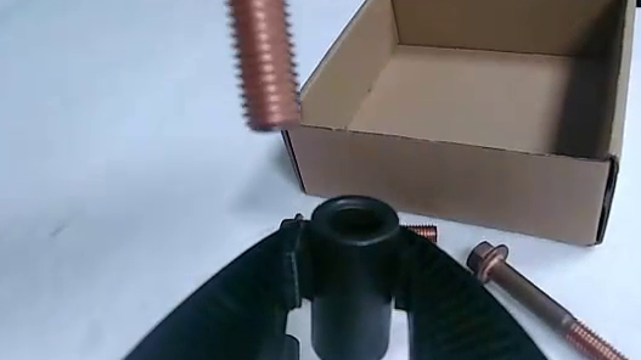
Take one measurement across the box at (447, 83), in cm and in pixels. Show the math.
Actual size ≈ 17.6 cm
Edge pixels: (322, 60), (623, 117)
Apparent size = sqrt((623 - 322)^2 + (117 - 60)^2) = 306 px
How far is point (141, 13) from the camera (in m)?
0.515
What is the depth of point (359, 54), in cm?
38.0
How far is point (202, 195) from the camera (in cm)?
32.1
